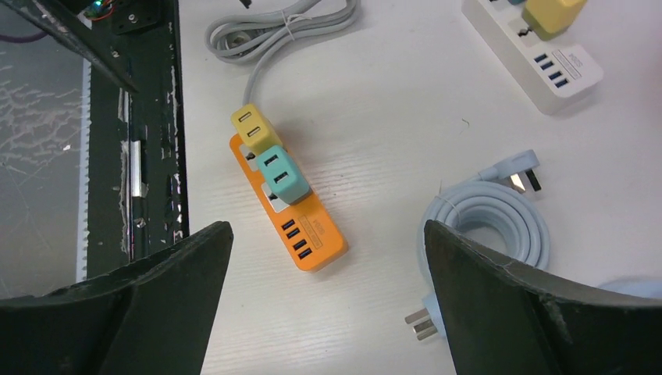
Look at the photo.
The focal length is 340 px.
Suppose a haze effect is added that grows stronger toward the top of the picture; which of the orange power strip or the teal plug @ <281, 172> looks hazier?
The teal plug
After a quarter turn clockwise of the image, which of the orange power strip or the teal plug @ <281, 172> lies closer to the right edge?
The teal plug
